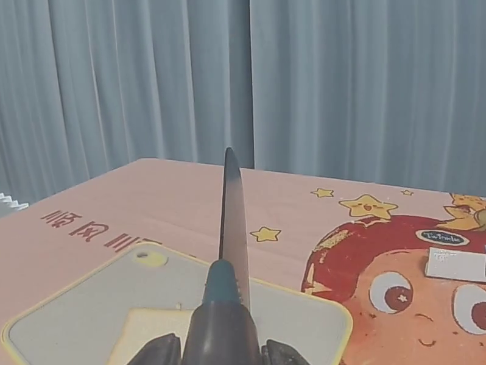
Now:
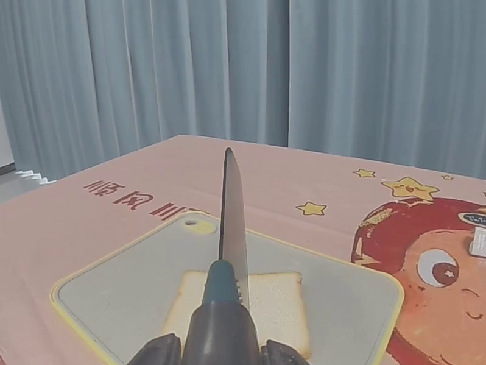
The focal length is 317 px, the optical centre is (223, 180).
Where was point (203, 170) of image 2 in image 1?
[159, 196]
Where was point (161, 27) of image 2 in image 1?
[126, 47]
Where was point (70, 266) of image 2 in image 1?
[23, 304]
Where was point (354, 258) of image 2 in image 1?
[305, 286]
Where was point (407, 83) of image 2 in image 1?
[369, 96]
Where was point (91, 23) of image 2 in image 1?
[57, 44]
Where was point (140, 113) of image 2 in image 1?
[108, 133]
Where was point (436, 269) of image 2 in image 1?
[389, 293]
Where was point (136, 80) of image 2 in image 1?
[103, 101]
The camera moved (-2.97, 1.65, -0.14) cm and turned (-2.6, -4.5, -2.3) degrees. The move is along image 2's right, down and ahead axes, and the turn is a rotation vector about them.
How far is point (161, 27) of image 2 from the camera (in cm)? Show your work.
Same point in image 1: (126, 47)
Lens distortion: too large to triangulate
Depth ~ 134.2 cm
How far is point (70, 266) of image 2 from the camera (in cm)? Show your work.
Same point in image 1: (23, 304)
Lens distortion: too large to triangulate
Depth ~ 29.6 cm
